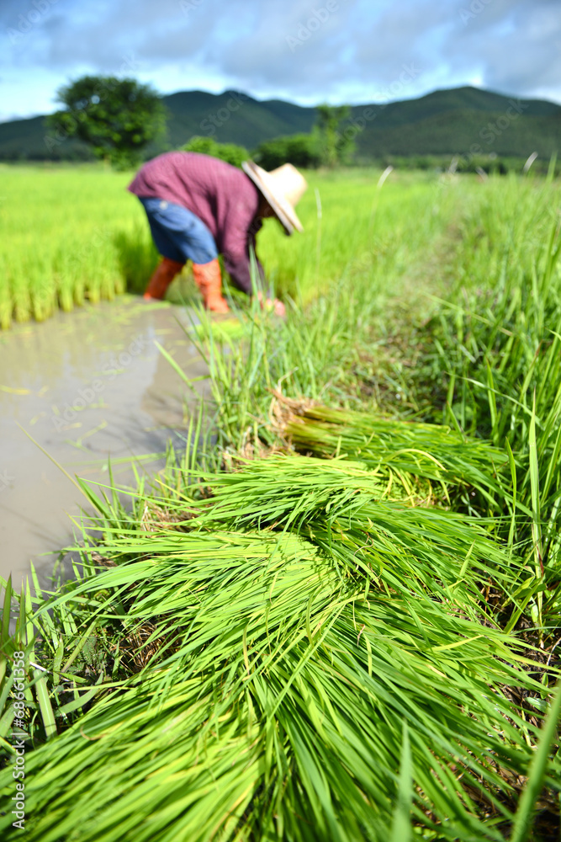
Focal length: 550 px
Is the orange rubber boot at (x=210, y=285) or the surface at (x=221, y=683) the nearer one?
the surface at (x=221, y=683)
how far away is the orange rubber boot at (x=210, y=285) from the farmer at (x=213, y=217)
0.32 m
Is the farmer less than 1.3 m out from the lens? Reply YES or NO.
NO
